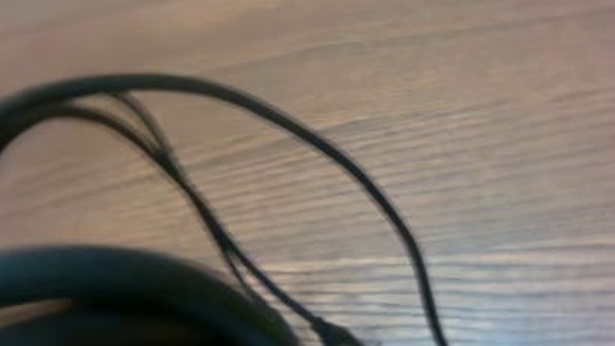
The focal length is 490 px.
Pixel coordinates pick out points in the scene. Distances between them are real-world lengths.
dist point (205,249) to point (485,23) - 11.7 inches
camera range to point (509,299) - 10.6 inches
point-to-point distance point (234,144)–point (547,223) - 9.4 inches
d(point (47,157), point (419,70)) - 13.7 inches
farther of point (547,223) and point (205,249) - point (205,249)
